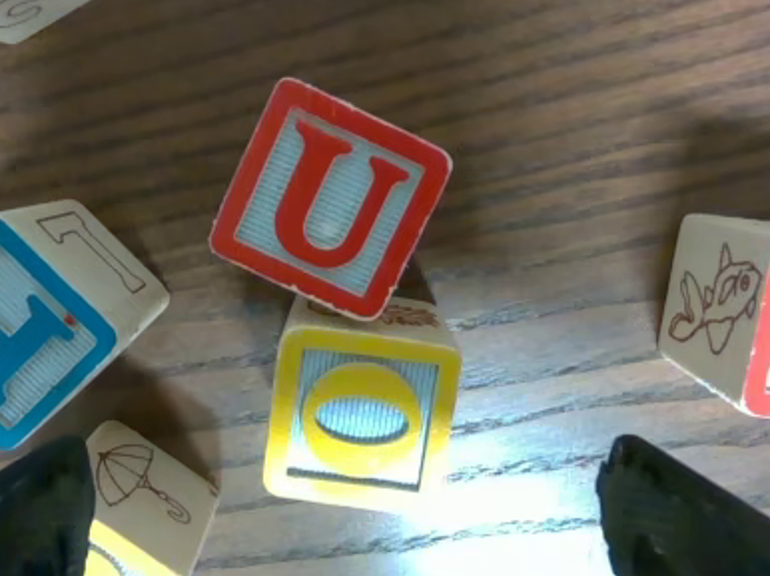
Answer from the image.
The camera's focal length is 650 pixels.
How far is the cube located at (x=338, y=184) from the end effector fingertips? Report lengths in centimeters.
4.3 cm.
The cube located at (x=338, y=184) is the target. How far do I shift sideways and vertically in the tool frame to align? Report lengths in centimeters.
Right 0.1 cm / up 3.7 cm.
